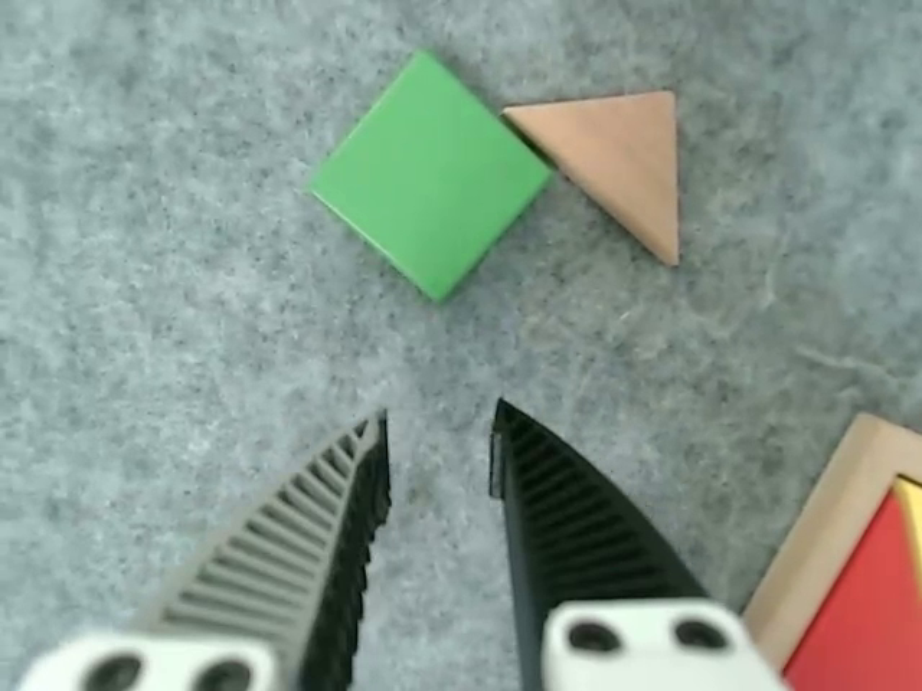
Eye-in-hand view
**To grab the tan triangle seen at (612, 144) from the side while staying clear of the green square, approach from its left or right side, camera's view?**
Right.

**To place a cup beside the green square on the side away from the tan triangle seen at (612, 144), should it go left or right of the green square in the image?**
Left.

**Picture a shutter sliding up over the image from the bottom. Which gets covered first: the green square or the yellow triangle seen at (908, 490)?**
The yellow triangle.

**Suppose you trimmed away the right half of the picture. Would most of the yellow triangle seen at (908, 490) remain?**
No.

**If we cropped this photo down to only its left half, would the yellow triangle seen at (908, 490) still be in it?**
No.

